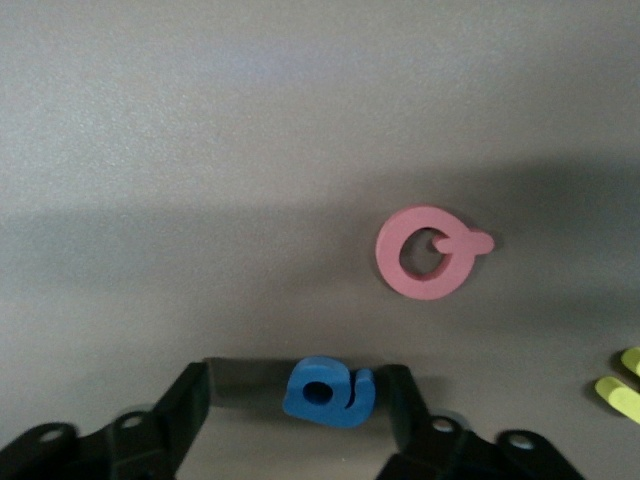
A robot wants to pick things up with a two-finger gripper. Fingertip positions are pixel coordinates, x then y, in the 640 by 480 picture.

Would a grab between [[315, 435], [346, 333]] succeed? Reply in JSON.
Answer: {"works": true}

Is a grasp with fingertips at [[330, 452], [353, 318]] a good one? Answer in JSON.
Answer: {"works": true}

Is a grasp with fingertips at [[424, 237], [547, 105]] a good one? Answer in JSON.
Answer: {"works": false, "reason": "finger_hits_object"}

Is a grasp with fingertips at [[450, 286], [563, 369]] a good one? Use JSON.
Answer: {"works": false, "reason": "finger_hits_object"}

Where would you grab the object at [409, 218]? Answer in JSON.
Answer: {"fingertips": [[366, 303], [490, 191]]}

